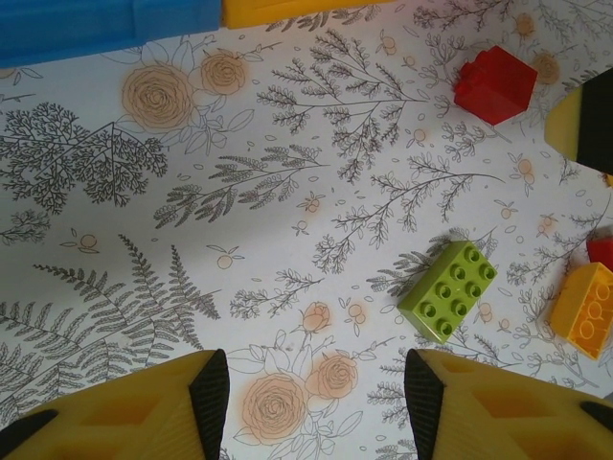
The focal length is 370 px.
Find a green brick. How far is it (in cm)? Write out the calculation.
Location: (442, 299)
Opposite edges: (418, 328), (481, 253)
Size in the image = sqrt((481 - 418)^2 + (328 - 253)^2) = 98 px
True size ≈ 6.4 cm
Depth = focal length * true size / size in the image = 370 * 6.4 / 98 = 24.2 cm
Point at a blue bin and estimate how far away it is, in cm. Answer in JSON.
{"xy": [41, 31], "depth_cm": 16.6}
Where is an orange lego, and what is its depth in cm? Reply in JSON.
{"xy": [581, 315], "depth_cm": 26.6}
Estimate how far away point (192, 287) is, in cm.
21.3
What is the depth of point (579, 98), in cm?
17.1
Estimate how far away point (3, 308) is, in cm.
18.7
